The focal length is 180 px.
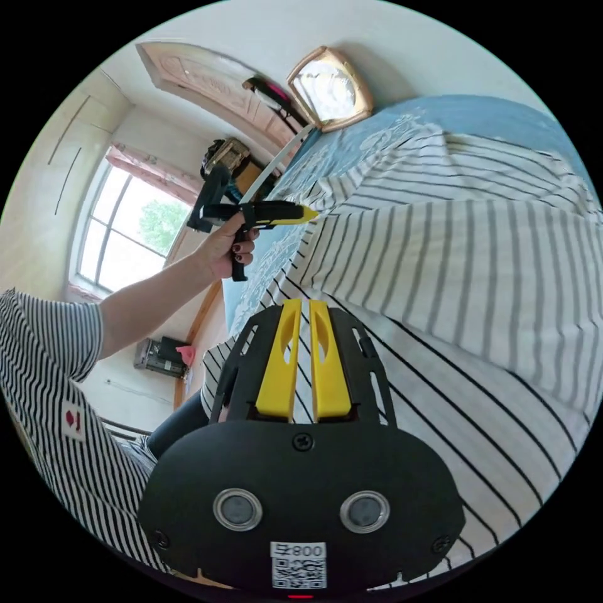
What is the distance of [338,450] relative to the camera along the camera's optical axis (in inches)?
1.69

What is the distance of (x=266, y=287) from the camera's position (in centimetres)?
62.4

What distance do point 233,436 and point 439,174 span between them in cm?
53.3

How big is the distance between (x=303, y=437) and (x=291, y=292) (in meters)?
0.456

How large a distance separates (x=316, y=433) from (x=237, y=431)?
0.025 m

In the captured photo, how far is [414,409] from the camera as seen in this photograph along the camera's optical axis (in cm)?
19.0

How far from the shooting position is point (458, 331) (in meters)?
0.186

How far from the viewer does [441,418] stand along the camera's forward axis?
15.9cm

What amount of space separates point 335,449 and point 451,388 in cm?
22.7

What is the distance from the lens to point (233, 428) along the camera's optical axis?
4.7 cm

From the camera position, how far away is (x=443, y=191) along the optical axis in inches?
9.92

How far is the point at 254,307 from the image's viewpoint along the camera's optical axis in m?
0.629

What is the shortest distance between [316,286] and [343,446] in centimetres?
39.9

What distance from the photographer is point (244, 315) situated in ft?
2.207

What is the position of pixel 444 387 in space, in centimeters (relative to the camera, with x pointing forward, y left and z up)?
(17.4, -18.4, -10.5)

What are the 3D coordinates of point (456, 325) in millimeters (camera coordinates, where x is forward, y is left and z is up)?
(191, -212, -24)

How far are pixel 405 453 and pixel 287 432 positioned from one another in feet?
0.131

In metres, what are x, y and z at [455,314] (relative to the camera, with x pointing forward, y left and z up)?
(0.196, -0.215, -0.009)
